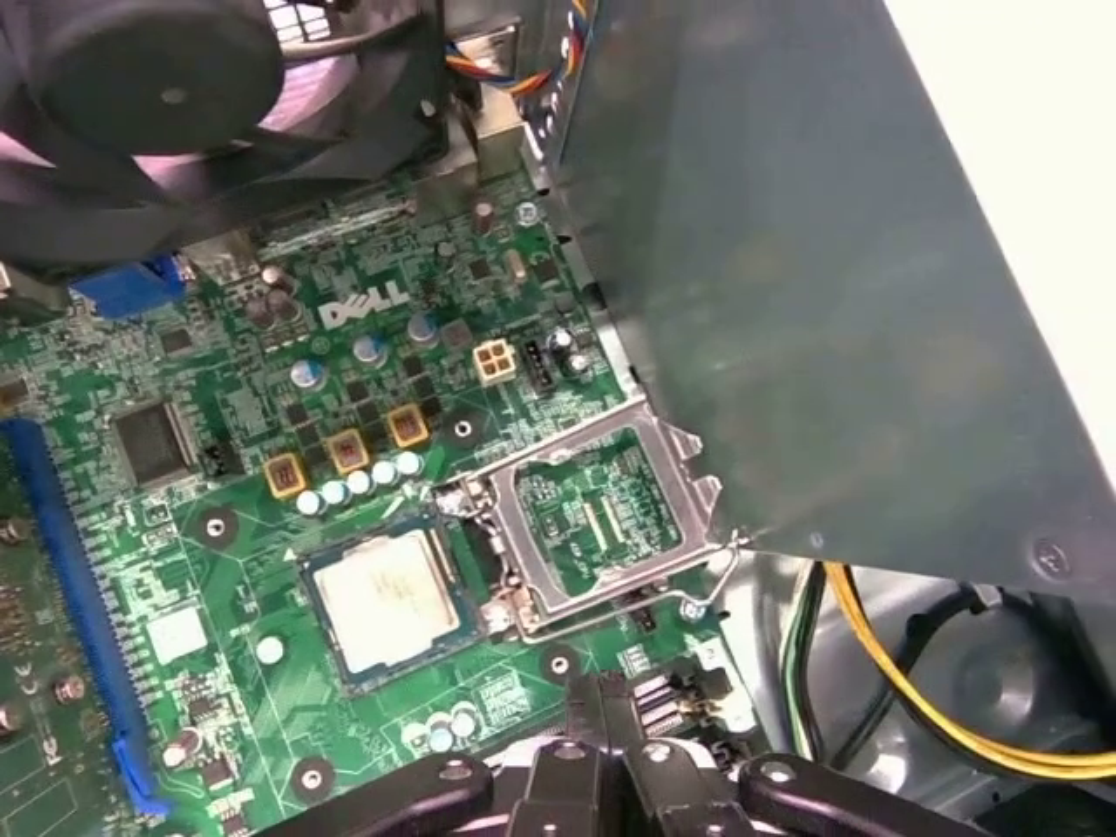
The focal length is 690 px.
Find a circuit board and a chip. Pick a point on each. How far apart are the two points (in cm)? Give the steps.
Circuit board: at (211, 422), depth ≈ 19.8 cm
Chip: at (157, 454), depth ≈ 19.4 cm
Offset in the image plane ≈ 1.6 cm
Depth offset = 19.8 − 19.4 = 0.4 cm
Distance = √(offset in the image plane² + depth offset²) = √(1.6² + 0.4²) = 1.6 cm
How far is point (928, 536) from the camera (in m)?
0.109
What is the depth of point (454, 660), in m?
0.199
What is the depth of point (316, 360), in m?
0.204
